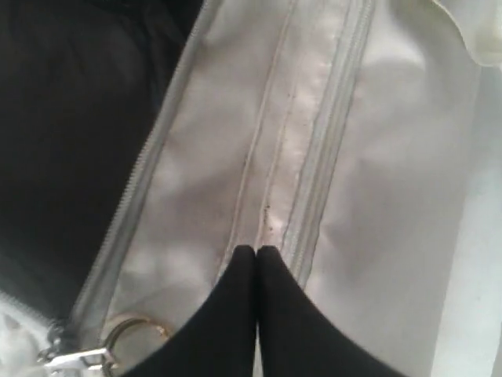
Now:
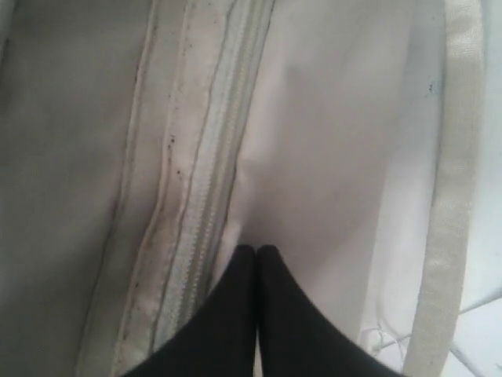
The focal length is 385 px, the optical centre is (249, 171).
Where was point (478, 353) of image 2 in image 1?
out of view
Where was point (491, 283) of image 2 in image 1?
out of view
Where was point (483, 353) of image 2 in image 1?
out of view
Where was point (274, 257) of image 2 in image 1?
on the gripper
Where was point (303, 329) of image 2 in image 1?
on the gripper
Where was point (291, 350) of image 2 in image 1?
on the gripper
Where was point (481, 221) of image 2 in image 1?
out of view
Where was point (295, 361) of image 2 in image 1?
on the gripper
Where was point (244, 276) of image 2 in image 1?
on the gripper
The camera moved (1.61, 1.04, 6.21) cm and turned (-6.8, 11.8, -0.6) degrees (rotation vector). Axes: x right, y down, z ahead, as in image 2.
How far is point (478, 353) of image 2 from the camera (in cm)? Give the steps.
Same point in image 1: out of view, so can't triangulate
Depth ≈ 18.0 cm
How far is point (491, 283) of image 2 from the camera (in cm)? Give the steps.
Same point in image 1: out of view, so can't triangulate
Depth ≈ 17.8 cm
